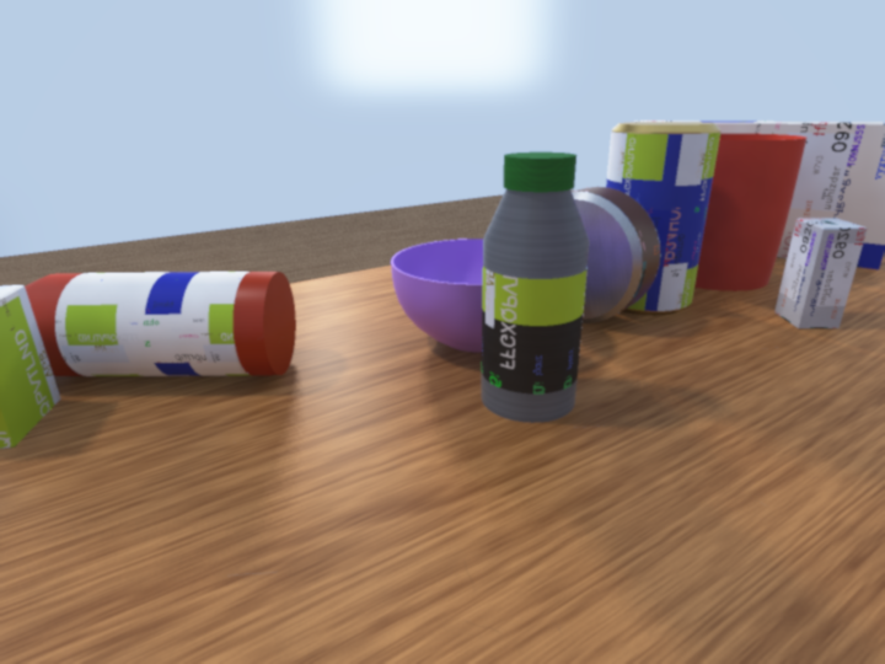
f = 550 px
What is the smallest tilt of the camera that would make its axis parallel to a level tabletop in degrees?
23 degrees
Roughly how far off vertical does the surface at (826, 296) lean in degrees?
0 degrees
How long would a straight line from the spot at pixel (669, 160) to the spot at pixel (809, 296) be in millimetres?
122 mm
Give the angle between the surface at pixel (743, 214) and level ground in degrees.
88 degrees
